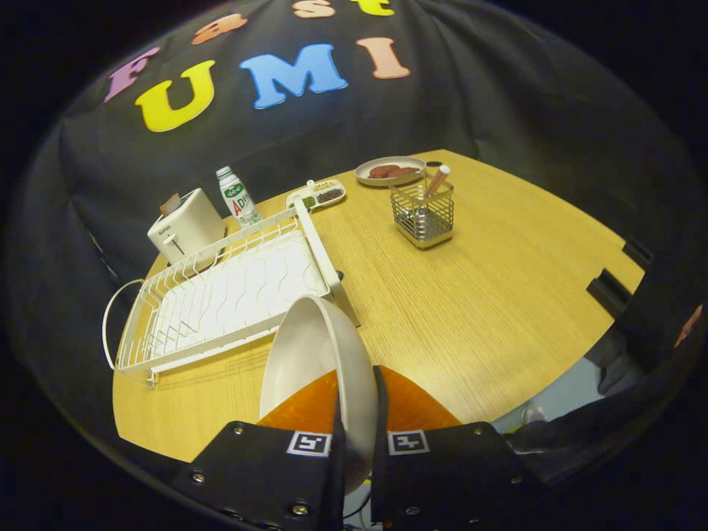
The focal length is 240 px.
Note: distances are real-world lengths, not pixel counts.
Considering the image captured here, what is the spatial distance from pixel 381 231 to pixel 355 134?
2.028ft

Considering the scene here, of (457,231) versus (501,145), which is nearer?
(457,231)

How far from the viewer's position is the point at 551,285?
254 millimetres

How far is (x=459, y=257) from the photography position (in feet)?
1.13

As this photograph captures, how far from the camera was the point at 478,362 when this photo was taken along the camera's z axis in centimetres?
21.5

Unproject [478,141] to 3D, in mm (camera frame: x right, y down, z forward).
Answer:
(556, -661, 858)

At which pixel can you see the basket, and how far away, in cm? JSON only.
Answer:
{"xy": [423, 212], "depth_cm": 34.5}

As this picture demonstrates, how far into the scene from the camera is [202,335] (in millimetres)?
320

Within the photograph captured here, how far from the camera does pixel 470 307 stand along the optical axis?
0.27m

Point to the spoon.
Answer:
(436, 179)

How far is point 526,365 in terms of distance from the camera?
0.624ft

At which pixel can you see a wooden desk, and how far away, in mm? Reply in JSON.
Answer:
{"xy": [476, 309], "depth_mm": 268}

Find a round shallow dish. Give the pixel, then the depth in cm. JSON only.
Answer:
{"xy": [390, 169], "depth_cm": 63.6}

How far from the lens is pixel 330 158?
0.83 meters

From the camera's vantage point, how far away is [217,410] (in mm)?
220

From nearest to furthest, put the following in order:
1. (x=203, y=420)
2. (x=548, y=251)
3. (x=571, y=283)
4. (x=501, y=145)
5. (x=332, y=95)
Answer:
(x=203, y=420) → (x=571, y=283) → (x=548, y=251) → (x=332, y=95) → (x=501, y=145)

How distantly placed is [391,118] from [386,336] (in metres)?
0.94

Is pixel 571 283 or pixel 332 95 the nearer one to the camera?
pixel 571 283

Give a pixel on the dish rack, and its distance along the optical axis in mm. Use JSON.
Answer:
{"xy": [217, 299], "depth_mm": 382}

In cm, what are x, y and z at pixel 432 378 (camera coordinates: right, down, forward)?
(8.1, 13.5, 21.7)

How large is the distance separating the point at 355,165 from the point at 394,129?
0.809 ft

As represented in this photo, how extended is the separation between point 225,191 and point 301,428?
0.55 m

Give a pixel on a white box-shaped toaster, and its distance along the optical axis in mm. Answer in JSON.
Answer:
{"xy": [186, 227], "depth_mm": 411}
